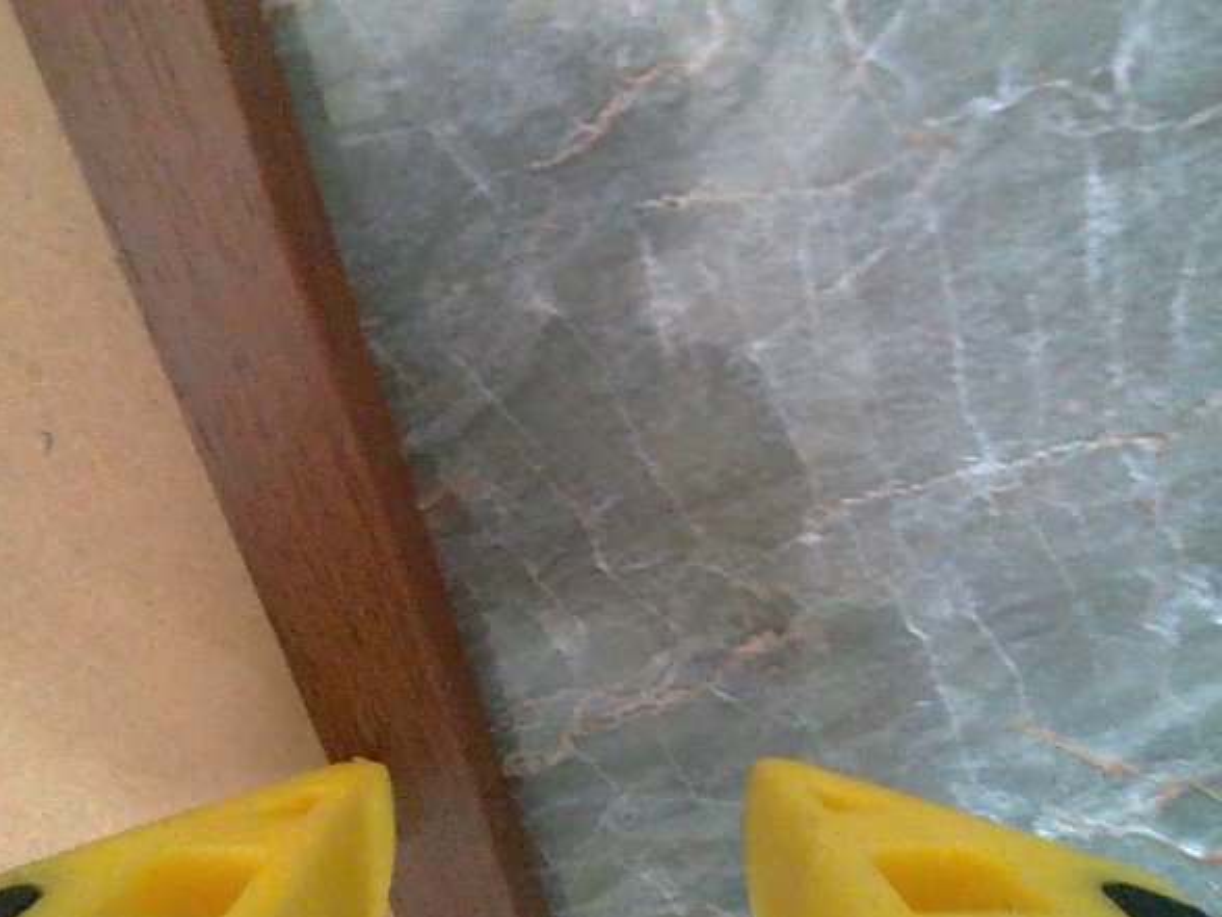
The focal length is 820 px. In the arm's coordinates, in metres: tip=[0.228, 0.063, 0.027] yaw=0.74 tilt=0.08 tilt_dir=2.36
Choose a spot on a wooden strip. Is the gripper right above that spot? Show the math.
Wooden strip: pixel (171, 98)
Where the gripper would land: (568, 714)
Gap right in the picture ≈ -0.033 m
Gap up in the picture ≈ 0.074 m
Picture right, in the arm's axes = (cos(yaw), sin(yaw)) = (cos(0.74), sin(0.74)) = (0.738, 0.674)
Picture up, in the arm's axes = (-sin(yaw), cos(yaw)) = (-0.674, 0.738)
Move = gap right · picture right + gap up · picture up = -0.033 · (0.738, 0.674) + 0.074 · (-0.674, 0.738) = (-0.074, 0.032) m
Goal = tip + move = (0.228, 0.063) + (-0.074, 0.032) = (0.154, 0.095) m
Distance to move = √((-0.074)² + 0.032²) = 0.081 m
Lined up (within 0.02 m)? 0.081 ≥ 0.02, so no
